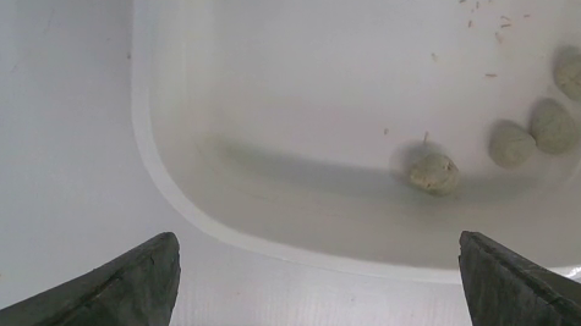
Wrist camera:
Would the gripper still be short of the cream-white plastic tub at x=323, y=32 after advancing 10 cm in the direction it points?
Yes

